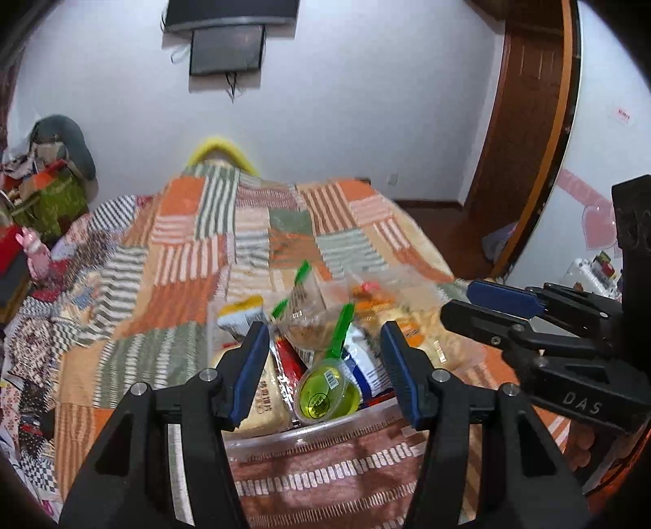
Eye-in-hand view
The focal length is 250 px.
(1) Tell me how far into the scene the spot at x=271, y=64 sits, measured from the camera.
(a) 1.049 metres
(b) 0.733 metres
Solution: a
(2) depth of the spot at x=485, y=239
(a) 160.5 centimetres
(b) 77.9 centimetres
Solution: a
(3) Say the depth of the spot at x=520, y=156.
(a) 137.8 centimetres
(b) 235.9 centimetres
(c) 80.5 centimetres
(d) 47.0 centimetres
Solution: a
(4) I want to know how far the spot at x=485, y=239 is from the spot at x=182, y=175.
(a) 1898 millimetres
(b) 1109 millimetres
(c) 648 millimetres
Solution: a
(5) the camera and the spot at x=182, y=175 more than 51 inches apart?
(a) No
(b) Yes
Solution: a
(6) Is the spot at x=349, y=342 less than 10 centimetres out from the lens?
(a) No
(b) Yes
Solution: a
